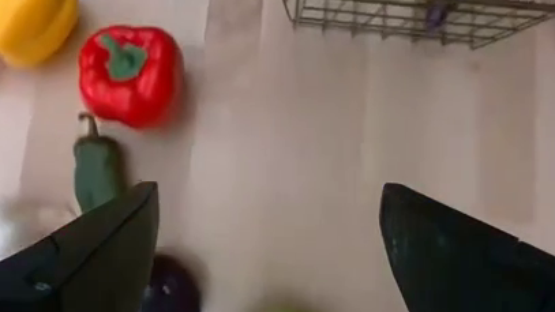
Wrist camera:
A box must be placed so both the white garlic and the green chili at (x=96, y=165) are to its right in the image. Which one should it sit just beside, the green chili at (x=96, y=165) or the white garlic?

the white garlic

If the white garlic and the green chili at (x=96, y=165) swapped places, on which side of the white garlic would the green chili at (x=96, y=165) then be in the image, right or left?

left

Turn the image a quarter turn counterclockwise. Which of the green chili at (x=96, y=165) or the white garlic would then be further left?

the green chili

